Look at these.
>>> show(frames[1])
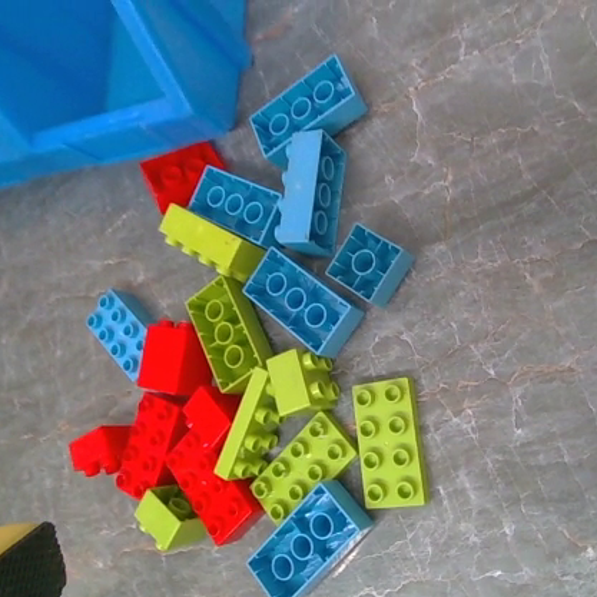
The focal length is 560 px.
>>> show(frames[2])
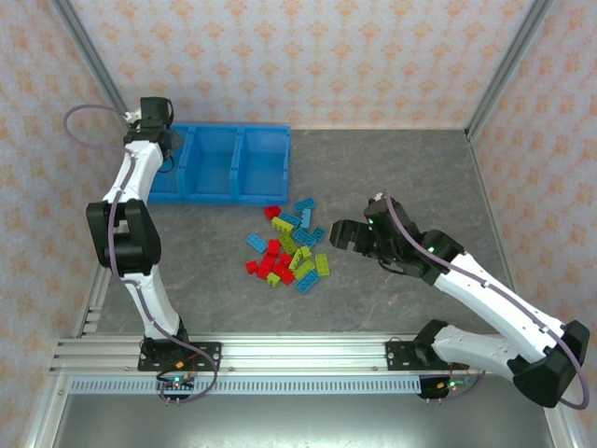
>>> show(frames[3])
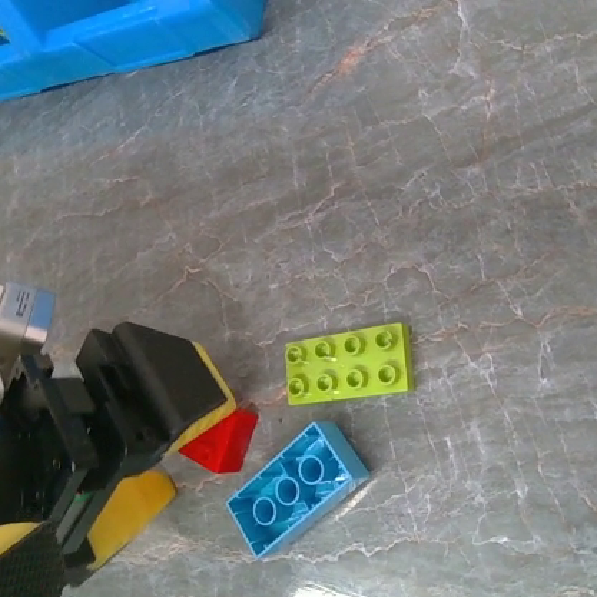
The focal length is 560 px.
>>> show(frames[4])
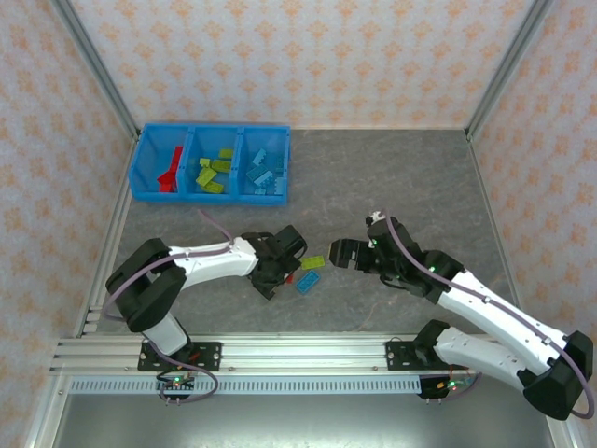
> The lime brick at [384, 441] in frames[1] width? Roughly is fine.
3 centimeters
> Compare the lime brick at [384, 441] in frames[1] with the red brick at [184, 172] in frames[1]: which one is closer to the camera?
The lime brick
